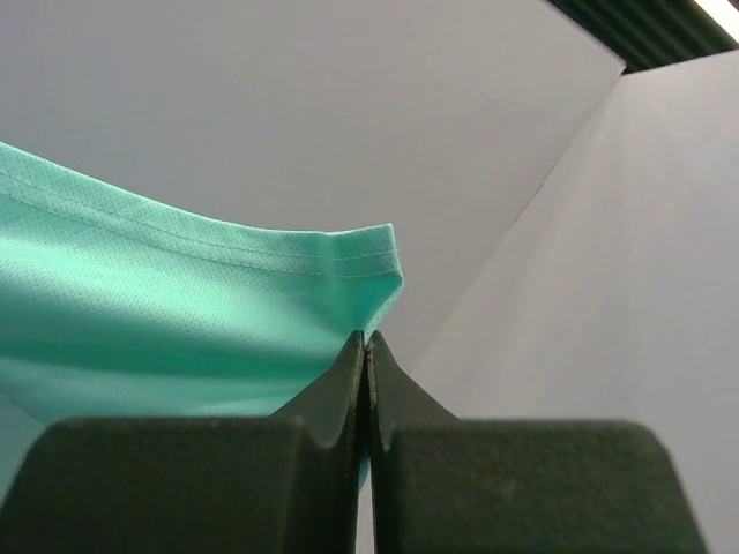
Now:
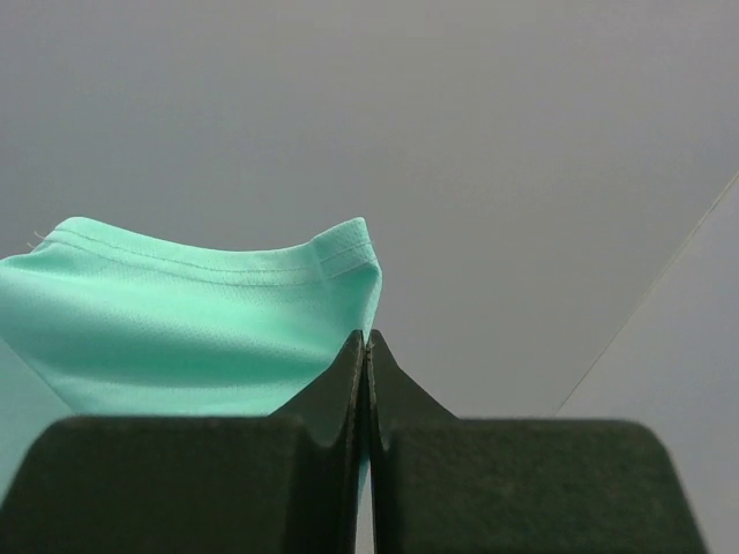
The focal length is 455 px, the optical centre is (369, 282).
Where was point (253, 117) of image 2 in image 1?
[225, 172]
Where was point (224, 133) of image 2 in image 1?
[201, 178]
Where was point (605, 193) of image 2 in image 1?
[432, 252]
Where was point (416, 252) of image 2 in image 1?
hidden
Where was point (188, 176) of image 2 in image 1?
[165, 201]
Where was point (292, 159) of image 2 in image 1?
[247, 203]
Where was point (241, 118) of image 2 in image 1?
[217, 171]
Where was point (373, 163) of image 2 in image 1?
[301, 214]
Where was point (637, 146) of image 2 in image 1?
[450, 228]
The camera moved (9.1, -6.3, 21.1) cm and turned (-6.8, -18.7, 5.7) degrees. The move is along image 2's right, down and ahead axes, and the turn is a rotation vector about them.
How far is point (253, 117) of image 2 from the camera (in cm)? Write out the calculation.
Same point in image 1: (225, 172)
Lens distortion: small
Corrected for the turn = (225, 172) rotated by (6.8, 18.7, -5.7) degrees = (363, 127)
Shift in x = 363 − 253 = 110 px
Pixels from centre = 363 − 369 = -6 px
Depth = (focal length × move right − pixels from centre × move ahead) / shift = (455 × 9.1 − (-6) × 21.1) / 110 = (4140.5 − (-126.6)) / 110 = 4267.1 / 110 = 38.8 cm
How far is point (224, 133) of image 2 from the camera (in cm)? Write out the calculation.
Same point in image 1: (201, 178)
Lens distortion: small
Corrected for the turn = (201, 178) rotated by (6.8, 18.7, -5.7) degrees = (342, 138)
Shift in x = 342 − 224 = 118 px
Pixels from centre = 342 − 369 = -27 px
Depth = (focal length × move right − pixels from centre × move ahead) / shift = (455 × 9.1 − (-27) × 21.1) / 118 = (4140.5 − (-569.7)) / 118 = 4710.2 / 118 = 39.9 cm
